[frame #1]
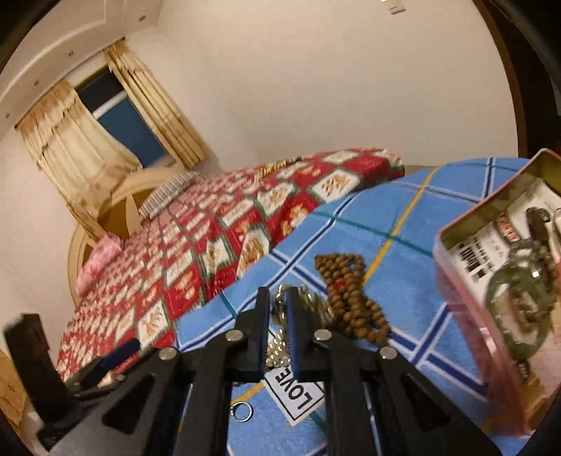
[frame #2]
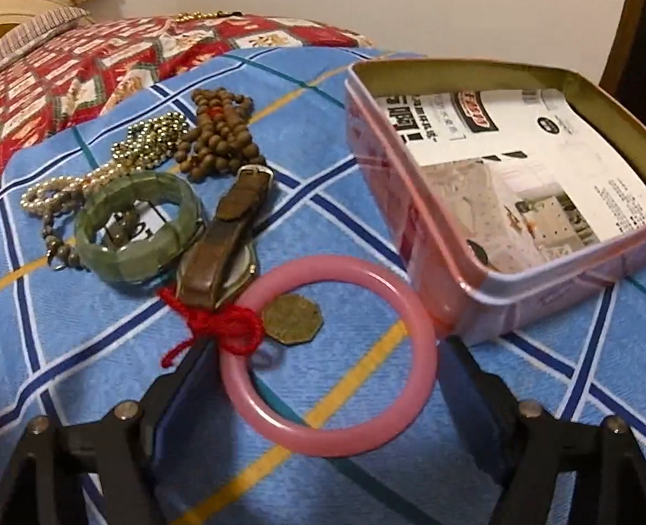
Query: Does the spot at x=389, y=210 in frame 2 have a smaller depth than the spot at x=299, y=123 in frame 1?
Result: yes
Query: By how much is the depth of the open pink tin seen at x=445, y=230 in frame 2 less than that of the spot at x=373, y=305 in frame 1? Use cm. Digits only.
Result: 4.2
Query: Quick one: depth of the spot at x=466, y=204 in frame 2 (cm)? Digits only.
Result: 15.7
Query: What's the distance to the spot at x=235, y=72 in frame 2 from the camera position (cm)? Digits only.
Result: 24.1
